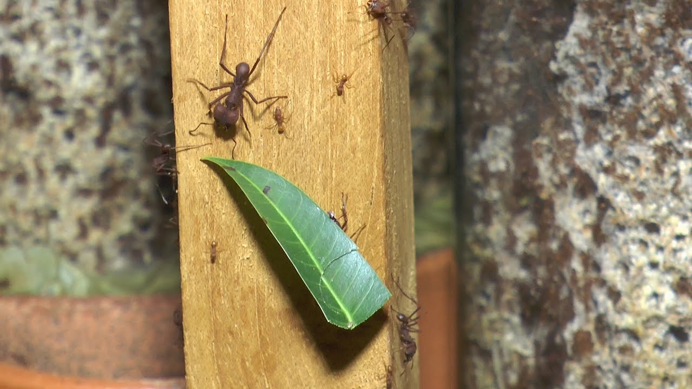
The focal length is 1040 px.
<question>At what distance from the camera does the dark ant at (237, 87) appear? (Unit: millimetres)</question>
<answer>190 mm.</answer>
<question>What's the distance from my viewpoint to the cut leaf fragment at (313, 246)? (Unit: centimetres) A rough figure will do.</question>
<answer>18 cm.</answer>
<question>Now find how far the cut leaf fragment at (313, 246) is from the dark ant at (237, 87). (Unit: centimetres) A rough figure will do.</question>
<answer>3 cm.</answer>
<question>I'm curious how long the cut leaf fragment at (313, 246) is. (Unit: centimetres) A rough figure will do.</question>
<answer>4 cm.</answer>
